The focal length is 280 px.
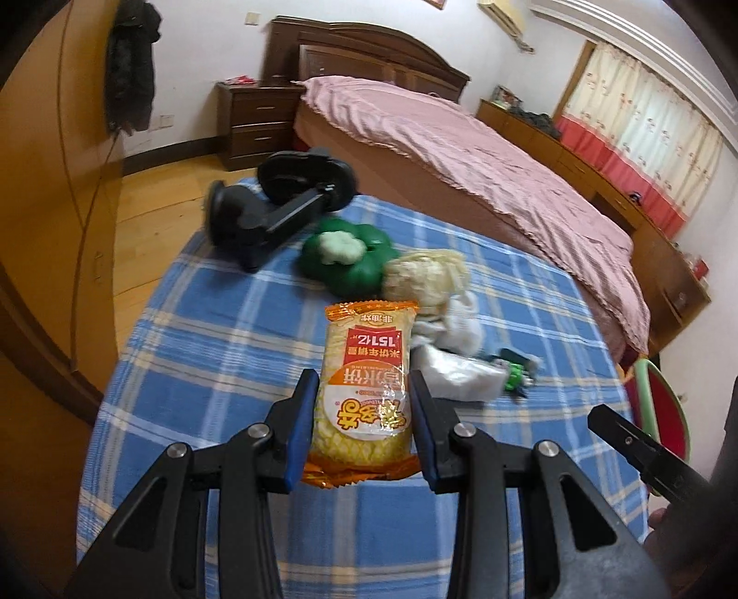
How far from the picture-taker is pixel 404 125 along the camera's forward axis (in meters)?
1.056

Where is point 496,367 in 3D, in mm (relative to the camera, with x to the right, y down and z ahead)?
(99, 48, 196)

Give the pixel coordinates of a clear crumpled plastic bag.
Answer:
(456,373)

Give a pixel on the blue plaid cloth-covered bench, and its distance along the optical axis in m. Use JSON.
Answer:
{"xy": [221, 341], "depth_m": 0.183}

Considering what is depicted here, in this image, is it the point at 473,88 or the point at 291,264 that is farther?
the point at 473,88

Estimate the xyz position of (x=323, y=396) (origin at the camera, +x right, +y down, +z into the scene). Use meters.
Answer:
(-0.016, 0.035, 0.104)

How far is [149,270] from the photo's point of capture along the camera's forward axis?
821 mm

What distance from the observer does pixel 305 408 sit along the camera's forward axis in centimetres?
9.2

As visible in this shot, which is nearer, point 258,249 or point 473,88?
point 258,249

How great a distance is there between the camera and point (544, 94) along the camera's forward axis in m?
2.175

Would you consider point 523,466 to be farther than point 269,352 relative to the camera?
No

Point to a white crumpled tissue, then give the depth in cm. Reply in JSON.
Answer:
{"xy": [449, 322], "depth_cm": 20.3}

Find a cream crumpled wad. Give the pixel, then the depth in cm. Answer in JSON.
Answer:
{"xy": [425, 276], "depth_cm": 20.2}

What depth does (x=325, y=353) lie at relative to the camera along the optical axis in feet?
0.393

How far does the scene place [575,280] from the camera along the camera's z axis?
26.12 inches

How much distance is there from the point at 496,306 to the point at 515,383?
0.342 ft

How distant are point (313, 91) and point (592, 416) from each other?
1730 mm

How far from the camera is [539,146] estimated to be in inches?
90.08

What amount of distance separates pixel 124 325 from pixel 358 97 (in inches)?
58.83

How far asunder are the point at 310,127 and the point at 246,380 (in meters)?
1.501

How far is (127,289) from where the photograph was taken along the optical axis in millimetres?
742
